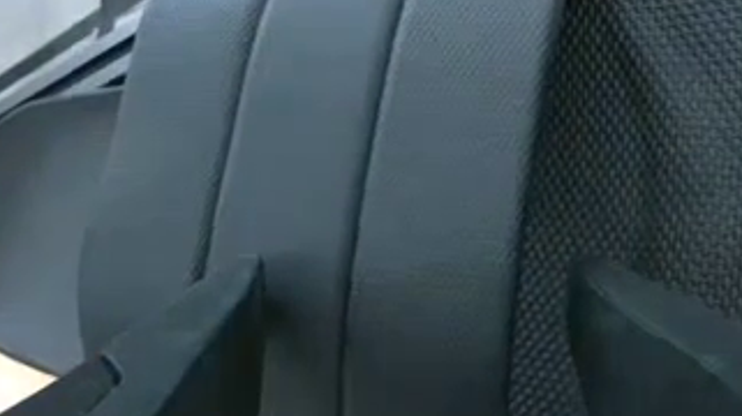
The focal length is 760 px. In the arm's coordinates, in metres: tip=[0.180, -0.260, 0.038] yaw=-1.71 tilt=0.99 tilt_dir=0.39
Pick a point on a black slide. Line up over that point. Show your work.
Black slide: pixel (426, 123)
Going straight down, the gripper lands at: (434, 285)
Error right in the picture ~ 0.007 m
Error up in the picture ~ 0.018 m
Picture right, in the arm's axes = (cos(yaw), sin(yaw)) = (cos(-1.71), sin(-1.71)) = (-0.139, -0.990)
Picture up, in the arm's axes = (-sin(yaw), cos(yaw)) = (0.990, -0.139)
Move = error right * picture right + error up * picture up = 0.007 * (-0.139, -0.990) + 0.018 * (0.990, -0.139) = (0.017, -0.009) m
New position = tip + move = (0.180, -0.260) + (0.017, -0.009) = (0.197, -0.269) m
Length of the move = sqrt(0.017**2 + (-0.009)**2) = 0.019 m
Lined up before moving (within 0.02 m)? 0.019 < 0.02, so yes
